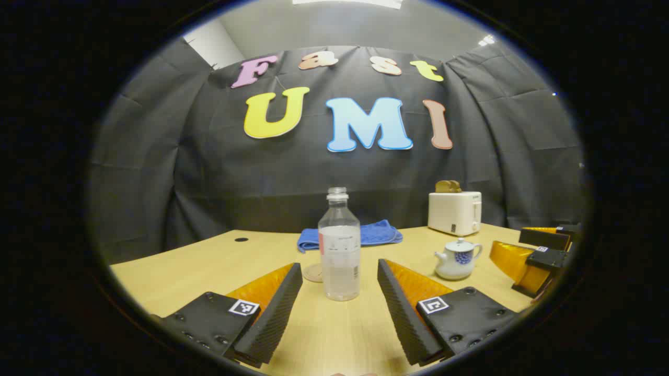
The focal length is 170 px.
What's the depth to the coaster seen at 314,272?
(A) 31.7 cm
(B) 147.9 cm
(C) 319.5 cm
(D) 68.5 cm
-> (A) 31.7 cm
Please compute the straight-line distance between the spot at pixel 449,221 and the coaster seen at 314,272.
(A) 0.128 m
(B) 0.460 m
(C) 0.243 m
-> (B) 0.460 m
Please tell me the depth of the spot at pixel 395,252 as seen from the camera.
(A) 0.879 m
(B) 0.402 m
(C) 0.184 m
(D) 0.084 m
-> (B) 0.402 m
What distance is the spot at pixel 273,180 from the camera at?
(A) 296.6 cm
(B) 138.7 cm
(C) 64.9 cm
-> (C) 64.9 cm
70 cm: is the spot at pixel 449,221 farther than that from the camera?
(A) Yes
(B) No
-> (B) No
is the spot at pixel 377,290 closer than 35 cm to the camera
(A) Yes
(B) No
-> (A) Yes
